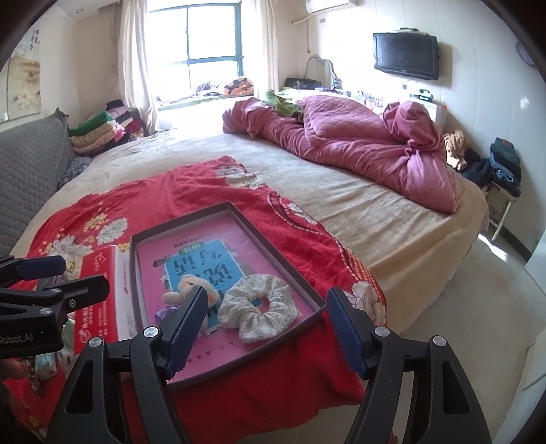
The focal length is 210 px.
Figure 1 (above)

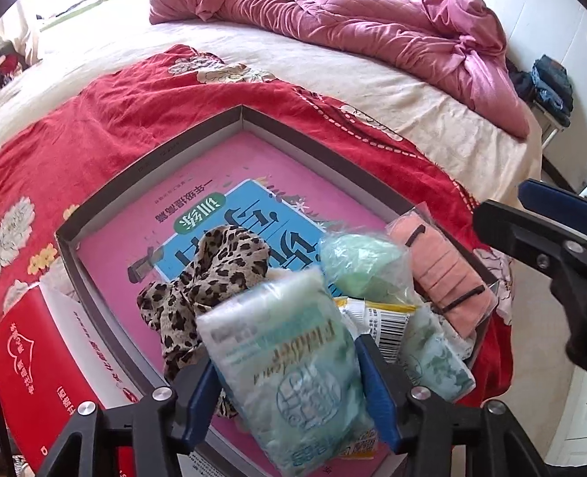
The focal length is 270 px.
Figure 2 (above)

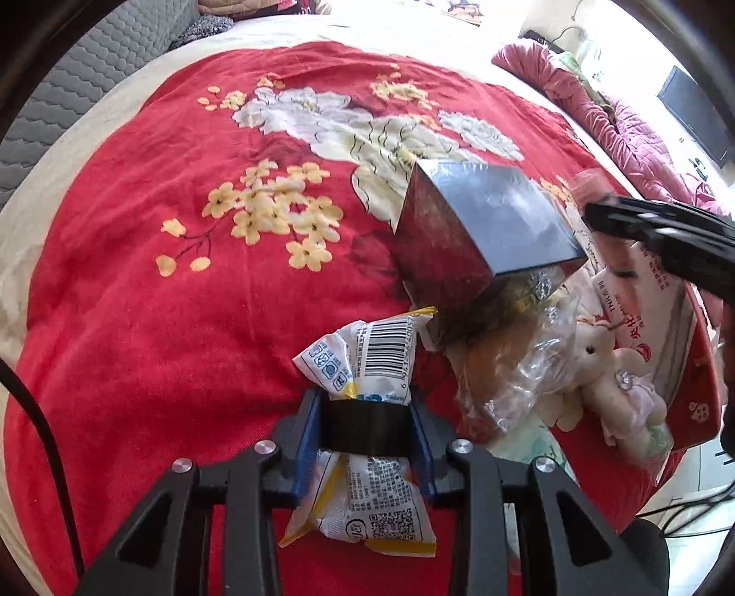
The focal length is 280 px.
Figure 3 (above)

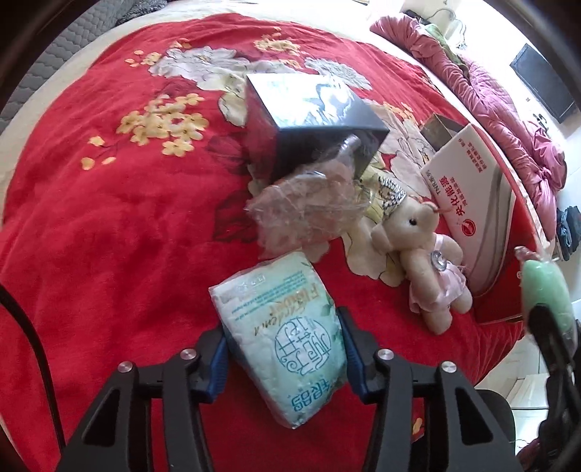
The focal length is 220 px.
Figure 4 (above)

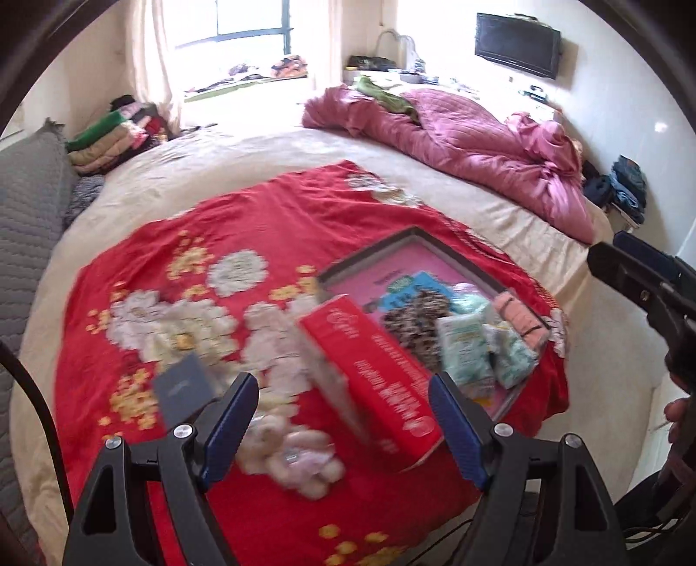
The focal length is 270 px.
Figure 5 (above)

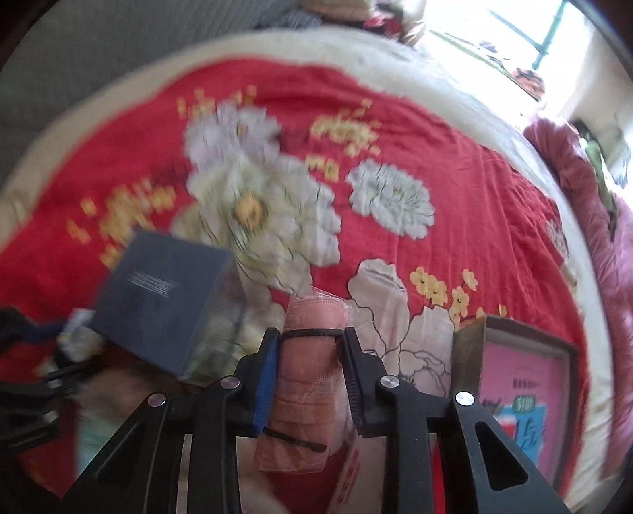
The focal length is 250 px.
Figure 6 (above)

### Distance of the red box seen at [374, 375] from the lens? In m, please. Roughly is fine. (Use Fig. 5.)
0.23 m

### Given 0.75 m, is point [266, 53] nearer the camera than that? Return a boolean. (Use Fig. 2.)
True

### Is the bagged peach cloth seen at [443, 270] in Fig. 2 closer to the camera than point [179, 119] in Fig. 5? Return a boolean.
True

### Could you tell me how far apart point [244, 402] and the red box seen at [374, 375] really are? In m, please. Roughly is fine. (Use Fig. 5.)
0.15 m

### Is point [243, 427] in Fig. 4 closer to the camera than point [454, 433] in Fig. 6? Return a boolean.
False

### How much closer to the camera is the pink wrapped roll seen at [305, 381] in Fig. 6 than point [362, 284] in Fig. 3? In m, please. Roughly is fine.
0.05 m

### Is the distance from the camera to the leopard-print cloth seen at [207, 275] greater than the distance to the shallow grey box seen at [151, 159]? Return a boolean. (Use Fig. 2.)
False

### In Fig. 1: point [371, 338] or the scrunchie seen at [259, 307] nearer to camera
Point [371, 338]

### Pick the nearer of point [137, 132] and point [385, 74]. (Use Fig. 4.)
Point [137, 132]

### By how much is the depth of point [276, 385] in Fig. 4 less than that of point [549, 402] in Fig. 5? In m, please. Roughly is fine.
0.23 m

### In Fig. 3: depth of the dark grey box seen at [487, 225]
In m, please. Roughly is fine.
0.11 m

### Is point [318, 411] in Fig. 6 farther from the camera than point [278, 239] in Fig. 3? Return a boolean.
False

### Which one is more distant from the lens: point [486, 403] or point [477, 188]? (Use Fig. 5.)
Point [477, 188]

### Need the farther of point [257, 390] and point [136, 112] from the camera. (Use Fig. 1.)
Point [136, 112]

